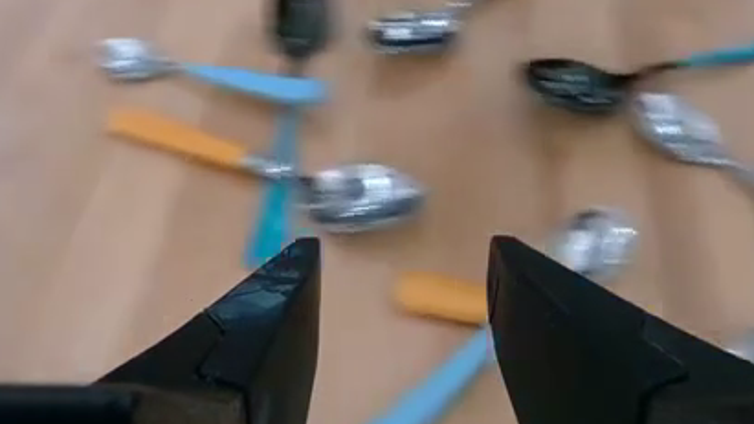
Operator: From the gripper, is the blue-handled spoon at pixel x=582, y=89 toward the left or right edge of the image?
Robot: right
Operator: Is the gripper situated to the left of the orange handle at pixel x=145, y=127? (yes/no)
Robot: no
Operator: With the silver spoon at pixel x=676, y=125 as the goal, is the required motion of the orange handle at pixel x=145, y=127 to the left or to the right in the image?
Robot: right
